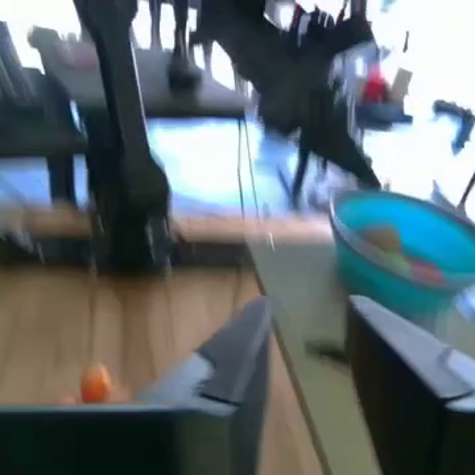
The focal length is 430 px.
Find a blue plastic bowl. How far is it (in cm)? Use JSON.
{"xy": [442, 238], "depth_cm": 53.0}
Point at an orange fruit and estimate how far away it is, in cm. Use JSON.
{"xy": [96, 384], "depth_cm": 45.7}
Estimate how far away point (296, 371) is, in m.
0.370
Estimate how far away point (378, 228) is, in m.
0.517
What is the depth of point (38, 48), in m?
1.111
